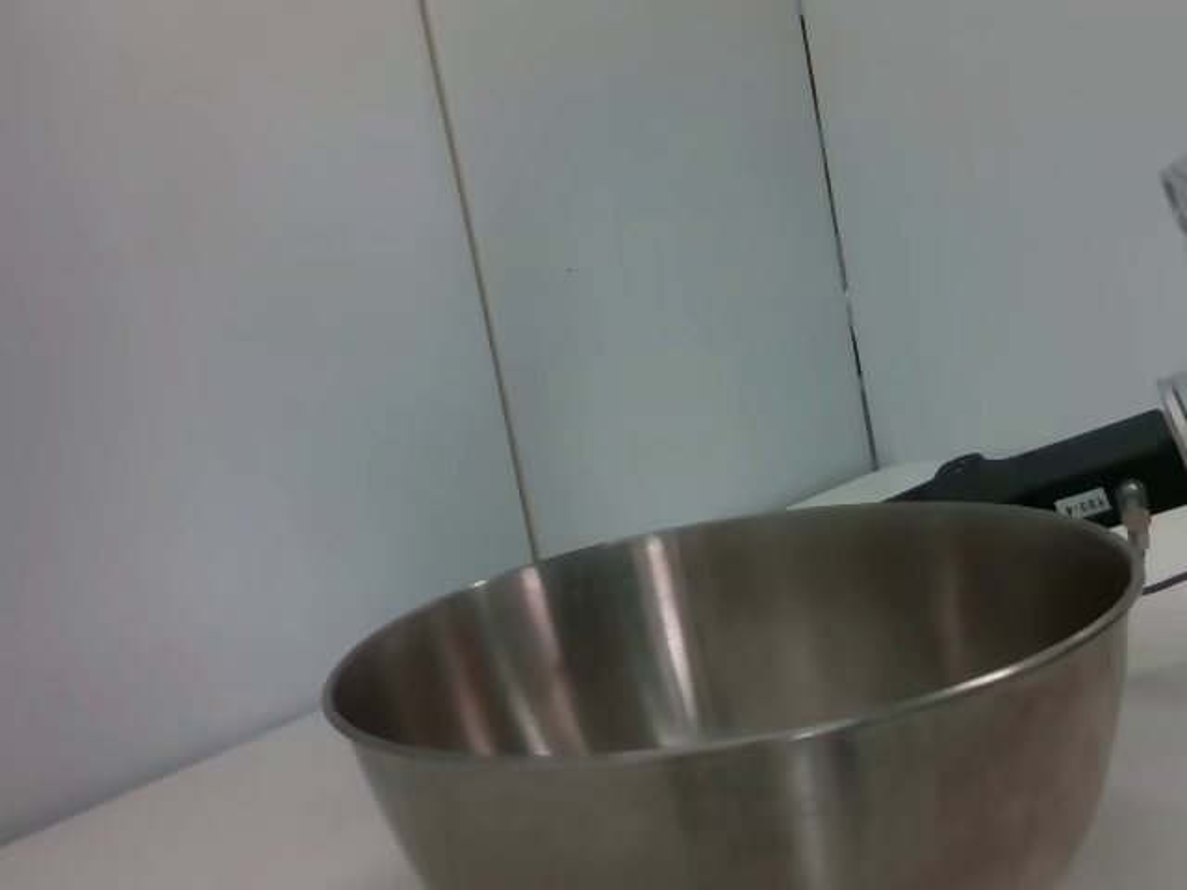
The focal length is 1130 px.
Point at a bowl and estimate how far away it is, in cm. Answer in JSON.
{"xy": [742, 744], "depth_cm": 19.9}
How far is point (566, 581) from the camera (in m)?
0.380
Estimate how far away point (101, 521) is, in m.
0.522
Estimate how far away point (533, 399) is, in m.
0.684
